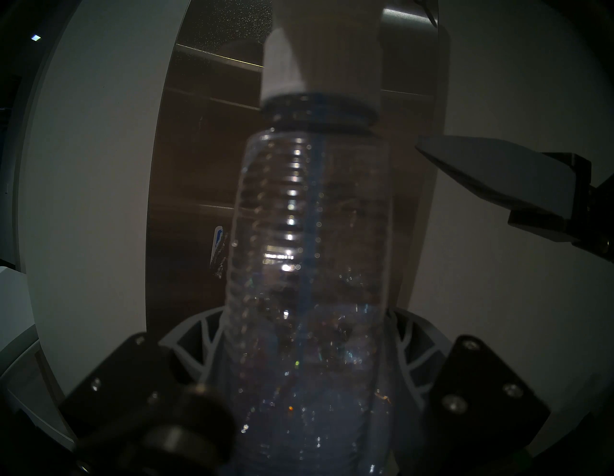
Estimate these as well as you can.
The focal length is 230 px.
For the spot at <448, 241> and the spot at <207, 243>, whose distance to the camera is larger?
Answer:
the spot at <448, 241>
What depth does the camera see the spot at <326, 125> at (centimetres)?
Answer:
7.9 cm
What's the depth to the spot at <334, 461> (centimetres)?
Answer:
7.5 cm
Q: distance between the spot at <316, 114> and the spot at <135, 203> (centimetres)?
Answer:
25.1 cm
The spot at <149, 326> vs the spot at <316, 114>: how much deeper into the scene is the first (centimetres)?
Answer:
18.2 cm
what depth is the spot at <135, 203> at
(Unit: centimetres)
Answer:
23.8 cm
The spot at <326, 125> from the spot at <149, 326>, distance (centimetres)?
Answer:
30.6 cm
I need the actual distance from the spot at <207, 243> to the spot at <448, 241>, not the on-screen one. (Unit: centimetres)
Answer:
33.4 cm
